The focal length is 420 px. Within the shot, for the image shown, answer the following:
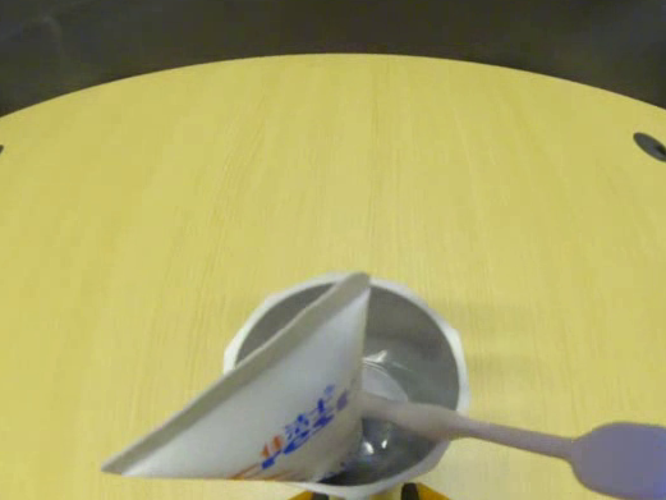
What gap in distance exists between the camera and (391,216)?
1.013 feet

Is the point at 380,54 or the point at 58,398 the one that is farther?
the point at 380,54

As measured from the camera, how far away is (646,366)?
0.714 feet

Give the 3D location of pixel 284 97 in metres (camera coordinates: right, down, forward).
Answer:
(-0.057, -0.199, 0.437)

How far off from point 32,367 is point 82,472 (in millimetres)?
108

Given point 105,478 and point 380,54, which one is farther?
point 380,54

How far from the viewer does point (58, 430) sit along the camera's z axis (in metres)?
0.217

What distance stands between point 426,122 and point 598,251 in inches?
8.52

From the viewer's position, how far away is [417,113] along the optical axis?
0.402 m

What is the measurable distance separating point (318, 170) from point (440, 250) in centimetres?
13.2

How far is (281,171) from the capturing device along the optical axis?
13.77 inches

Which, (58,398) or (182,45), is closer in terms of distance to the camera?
(58,398)

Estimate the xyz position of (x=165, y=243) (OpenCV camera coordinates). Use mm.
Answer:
(-133, -10, 309)

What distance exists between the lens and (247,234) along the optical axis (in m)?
0.306

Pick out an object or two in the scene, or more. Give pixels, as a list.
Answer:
- cup [403, 334]
- toothbrush [572, 453]
- toothpaste [265, 408]

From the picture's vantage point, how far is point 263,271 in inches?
11.12

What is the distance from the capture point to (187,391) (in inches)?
9.02

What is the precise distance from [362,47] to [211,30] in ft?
0.703
